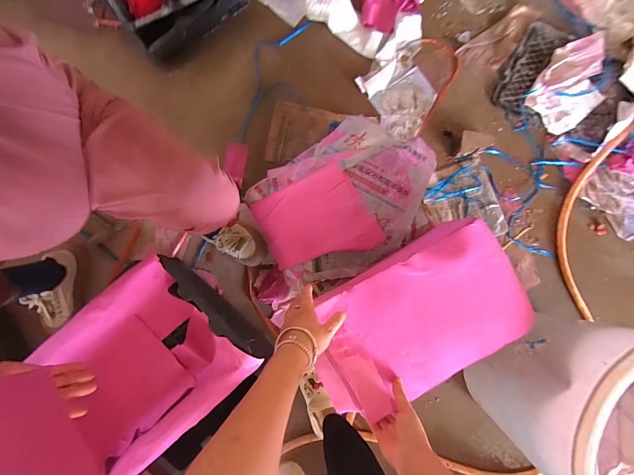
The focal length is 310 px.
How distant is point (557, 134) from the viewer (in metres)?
1.024

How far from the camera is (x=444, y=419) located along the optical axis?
104.5 centimetres

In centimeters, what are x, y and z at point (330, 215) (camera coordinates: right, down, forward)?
(2.9, -4.8, 66.9)

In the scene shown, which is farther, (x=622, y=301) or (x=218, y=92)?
(x=622, y=301)

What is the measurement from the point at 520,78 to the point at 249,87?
2.871 feet

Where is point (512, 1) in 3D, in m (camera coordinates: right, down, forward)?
(0.617, -0.743, 0.991)

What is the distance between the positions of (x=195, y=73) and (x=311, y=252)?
2.314 feet

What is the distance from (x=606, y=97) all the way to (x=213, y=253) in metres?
1.330

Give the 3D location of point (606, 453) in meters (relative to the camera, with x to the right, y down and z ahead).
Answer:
(0.505, 0.377, 0.550)

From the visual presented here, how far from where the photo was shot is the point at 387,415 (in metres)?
0.574

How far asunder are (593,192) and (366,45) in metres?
0.888

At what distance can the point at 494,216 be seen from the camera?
102.5 centimetres

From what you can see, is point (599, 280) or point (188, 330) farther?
point (599, 280)

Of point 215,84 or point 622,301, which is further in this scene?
point 622,301

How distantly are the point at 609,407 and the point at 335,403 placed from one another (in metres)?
0.473

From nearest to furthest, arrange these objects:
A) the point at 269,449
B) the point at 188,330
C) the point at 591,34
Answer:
the point at 269,449 → the point at 188,330 → the point at 591,34

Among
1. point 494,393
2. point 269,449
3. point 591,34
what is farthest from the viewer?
point 591,34

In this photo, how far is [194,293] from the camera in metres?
0.601

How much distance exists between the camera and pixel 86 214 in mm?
594

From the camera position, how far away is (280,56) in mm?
992

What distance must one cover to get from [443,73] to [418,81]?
0.082 metres

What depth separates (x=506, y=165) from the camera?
1028mm

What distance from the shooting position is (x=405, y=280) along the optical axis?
579 mm
